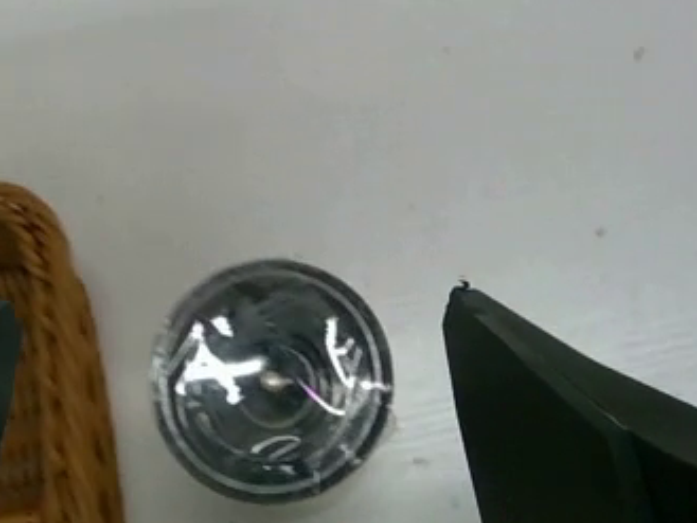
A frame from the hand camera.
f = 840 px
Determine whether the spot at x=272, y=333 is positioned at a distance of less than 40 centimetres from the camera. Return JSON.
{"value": true}
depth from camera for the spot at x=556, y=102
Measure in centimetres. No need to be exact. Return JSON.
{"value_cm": 38}
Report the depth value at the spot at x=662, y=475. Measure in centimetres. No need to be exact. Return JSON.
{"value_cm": 8}
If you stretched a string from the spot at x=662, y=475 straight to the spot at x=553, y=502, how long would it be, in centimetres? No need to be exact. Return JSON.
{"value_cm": 3}
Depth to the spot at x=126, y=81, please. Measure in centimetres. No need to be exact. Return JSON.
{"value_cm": 38}
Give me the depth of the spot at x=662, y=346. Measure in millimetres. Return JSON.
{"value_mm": 351}
